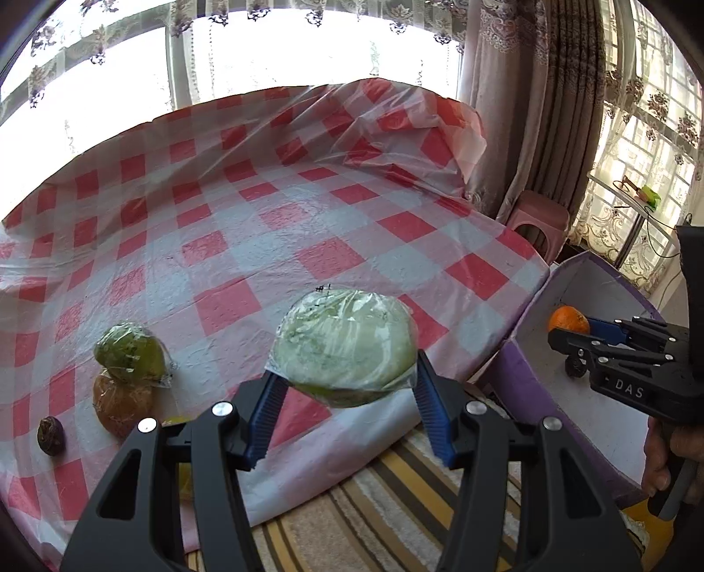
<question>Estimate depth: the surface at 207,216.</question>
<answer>35.2 cm.</answer>
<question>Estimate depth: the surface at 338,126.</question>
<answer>45.8 cm.</answer>
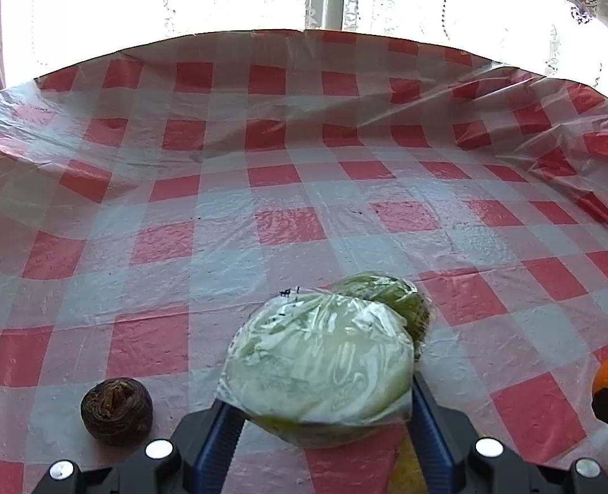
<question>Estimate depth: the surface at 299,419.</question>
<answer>8.3 cm.</answer>
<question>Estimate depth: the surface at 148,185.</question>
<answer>38.9 cm.</answer>
